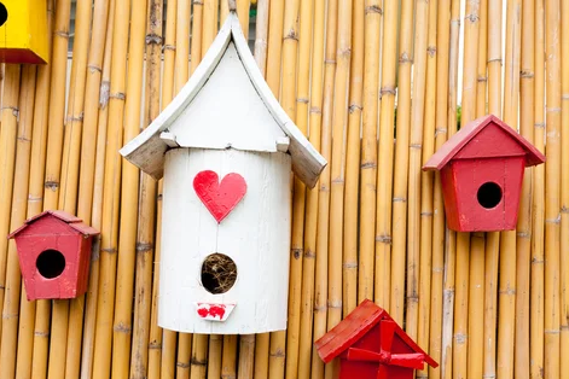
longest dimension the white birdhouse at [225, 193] 377 mm
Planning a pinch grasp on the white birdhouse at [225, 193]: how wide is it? 229 mm
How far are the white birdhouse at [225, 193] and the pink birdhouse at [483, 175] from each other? 344 mm
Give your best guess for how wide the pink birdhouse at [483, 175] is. 154 mm
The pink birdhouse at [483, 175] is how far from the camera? 733 mm
